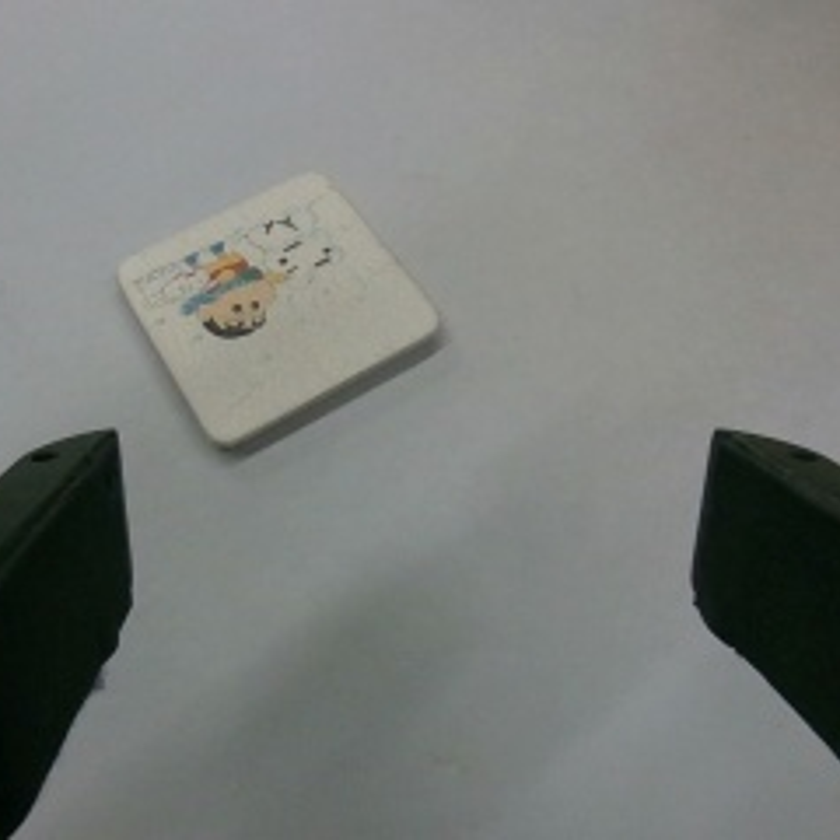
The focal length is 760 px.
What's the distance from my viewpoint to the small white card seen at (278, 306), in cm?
about 18.2 centimeters
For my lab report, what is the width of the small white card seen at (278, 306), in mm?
about 61 millimeters
